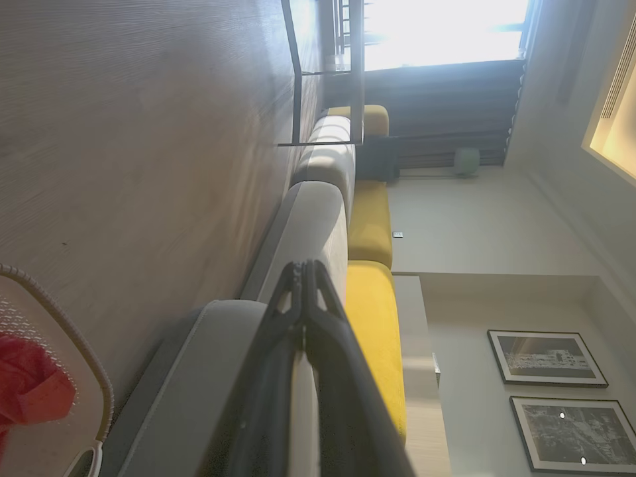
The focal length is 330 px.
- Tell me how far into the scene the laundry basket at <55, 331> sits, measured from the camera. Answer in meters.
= 0.391
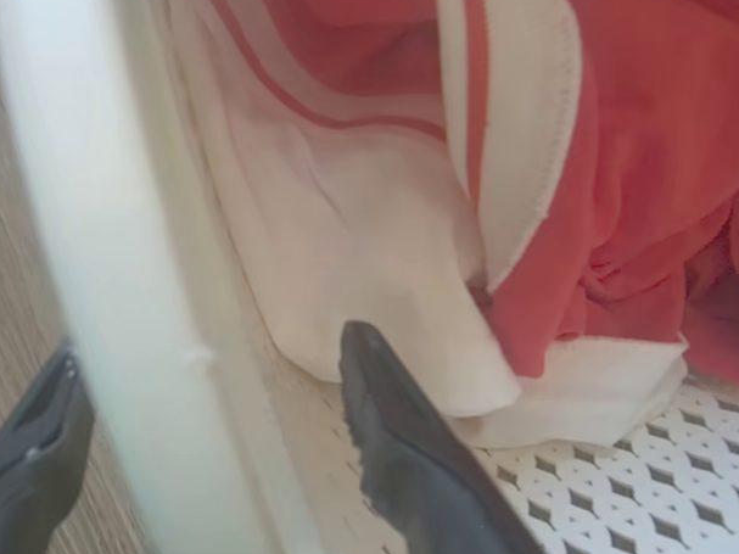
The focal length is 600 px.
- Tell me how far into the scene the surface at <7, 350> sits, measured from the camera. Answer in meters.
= 0.209
